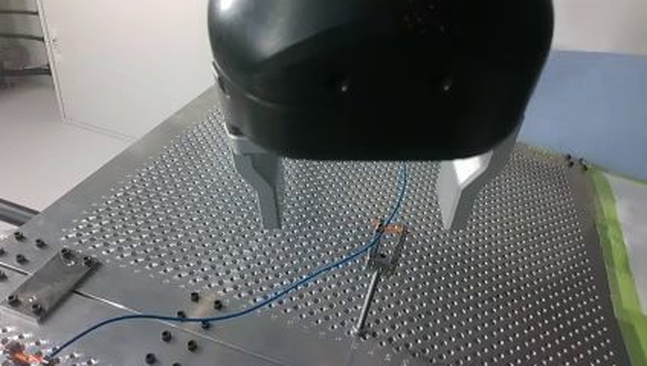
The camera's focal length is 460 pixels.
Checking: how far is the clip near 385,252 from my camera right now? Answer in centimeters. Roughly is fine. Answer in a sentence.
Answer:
The clip near 385,252 sits about 48cm away.
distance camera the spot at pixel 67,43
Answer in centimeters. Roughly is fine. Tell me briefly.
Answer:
About 179cm from the camera.
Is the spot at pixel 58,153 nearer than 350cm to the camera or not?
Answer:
Yes
